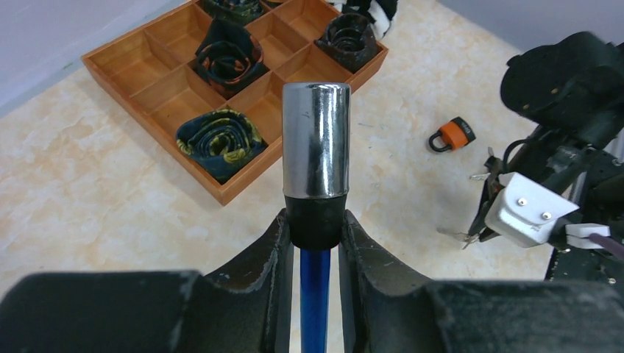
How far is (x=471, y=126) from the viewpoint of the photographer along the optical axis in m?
0.533

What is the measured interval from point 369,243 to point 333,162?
1.15 inches

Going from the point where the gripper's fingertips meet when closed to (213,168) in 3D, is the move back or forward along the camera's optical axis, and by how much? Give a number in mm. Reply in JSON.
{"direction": "forward", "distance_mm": 213}

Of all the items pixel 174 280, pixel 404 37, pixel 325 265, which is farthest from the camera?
pixel 404 37

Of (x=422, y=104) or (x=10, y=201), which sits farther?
(x=422, y=104)

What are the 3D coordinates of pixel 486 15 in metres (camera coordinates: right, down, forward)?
(0.359, -0.340, 0.665)

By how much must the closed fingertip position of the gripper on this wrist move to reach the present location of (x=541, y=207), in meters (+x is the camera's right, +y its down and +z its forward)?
(0.179, 0.006, 0.101)

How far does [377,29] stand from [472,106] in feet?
0.705

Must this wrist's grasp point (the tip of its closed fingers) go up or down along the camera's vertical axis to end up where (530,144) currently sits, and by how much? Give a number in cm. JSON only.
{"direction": "up", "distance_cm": 5.1}

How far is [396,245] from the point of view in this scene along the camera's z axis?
1.386ft

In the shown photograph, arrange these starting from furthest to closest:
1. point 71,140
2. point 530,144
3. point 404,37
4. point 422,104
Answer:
point 404,37, point 422,104, point 71,140, point 530,144

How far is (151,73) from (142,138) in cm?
10.9

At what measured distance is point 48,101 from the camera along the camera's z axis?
0.417 metres

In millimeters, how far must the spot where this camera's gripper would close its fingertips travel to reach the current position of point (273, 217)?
267

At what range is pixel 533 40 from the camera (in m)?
0.666

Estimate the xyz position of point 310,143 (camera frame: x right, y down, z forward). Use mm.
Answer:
(-2, -11, 103)

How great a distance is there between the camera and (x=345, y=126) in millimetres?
107

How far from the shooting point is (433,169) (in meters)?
0.483

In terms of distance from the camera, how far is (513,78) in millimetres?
272

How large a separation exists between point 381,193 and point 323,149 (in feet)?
1.179

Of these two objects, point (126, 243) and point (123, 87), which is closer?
point (126, 243)

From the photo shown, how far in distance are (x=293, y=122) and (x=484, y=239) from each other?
0.376 metres

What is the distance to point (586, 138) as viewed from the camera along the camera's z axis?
279mm

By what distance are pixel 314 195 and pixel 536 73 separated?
0.250 metres

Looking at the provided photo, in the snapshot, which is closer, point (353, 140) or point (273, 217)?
point (273, 217)

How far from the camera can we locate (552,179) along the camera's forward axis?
0.980ft

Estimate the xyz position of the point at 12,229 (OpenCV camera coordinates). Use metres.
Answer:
(-0.338, 0.058, 0.349)
